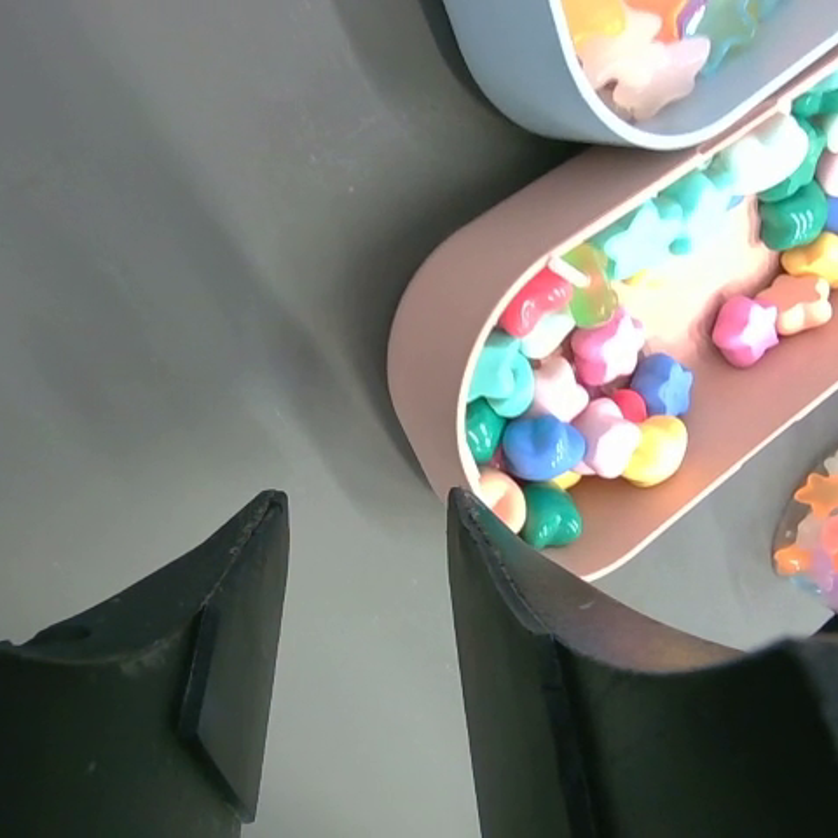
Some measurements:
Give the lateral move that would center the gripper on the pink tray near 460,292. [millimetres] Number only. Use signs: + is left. -21
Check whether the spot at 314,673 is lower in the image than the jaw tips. yes
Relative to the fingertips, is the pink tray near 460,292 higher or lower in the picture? higher
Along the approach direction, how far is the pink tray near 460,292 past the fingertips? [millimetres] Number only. 39
